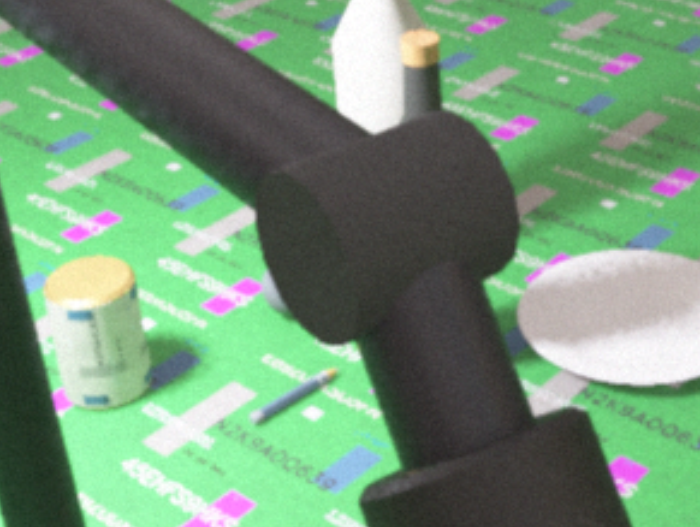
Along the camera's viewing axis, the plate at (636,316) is 1.28m out.
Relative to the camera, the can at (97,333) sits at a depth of 1.19m.
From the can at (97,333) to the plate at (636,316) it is 0.47m.
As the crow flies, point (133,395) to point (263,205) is 0.83m.
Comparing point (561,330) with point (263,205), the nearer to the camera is point (263,205).
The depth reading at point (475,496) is 0.39m.
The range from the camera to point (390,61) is 1.25m.
